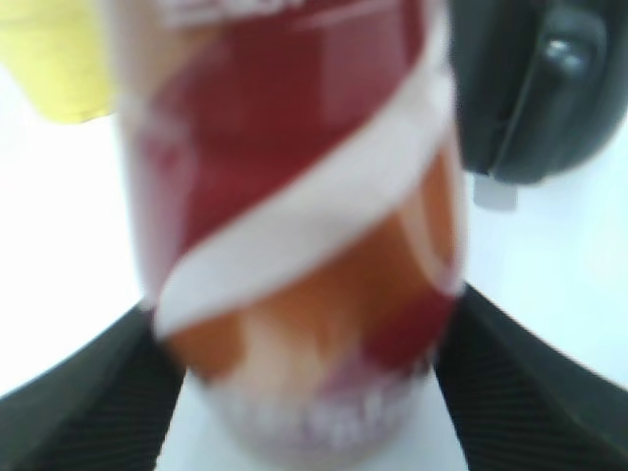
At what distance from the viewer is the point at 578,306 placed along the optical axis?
0.194 meters

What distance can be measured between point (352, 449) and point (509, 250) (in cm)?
10.8

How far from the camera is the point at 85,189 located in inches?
10.20

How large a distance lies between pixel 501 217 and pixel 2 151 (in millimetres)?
277

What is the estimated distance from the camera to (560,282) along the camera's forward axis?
0.660 feet

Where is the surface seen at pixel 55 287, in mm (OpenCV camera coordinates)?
(-120, 32, 223)

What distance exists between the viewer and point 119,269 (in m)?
0.225

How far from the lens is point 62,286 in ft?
0.733

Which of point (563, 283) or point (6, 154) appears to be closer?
point (563, 283)

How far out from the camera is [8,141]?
286 mm

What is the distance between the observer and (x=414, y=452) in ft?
0.544

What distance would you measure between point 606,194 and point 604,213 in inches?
0.47

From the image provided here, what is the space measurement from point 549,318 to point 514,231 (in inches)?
1.71

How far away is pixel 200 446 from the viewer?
17.2 centimetres

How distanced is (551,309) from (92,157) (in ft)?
0.799

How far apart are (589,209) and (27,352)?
254 mm

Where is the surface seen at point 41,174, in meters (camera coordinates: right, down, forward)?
(-0.151, -0.024, 0.268)

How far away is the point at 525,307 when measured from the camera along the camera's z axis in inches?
7.71

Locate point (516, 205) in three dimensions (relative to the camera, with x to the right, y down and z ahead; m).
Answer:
(0.094, -0.006, 0.228)
